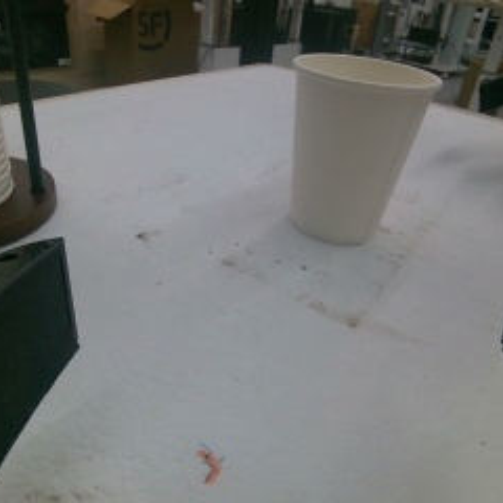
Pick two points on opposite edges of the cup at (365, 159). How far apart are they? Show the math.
Real size ≈ 10.7 cm
Endpoints: (363, 242), (368, 60)
Size in the image = √((368 − 363)² + (242 − 60)²) = 182 px
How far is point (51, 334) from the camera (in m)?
0.09
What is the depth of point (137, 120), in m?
0.41
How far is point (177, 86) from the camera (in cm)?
52.8
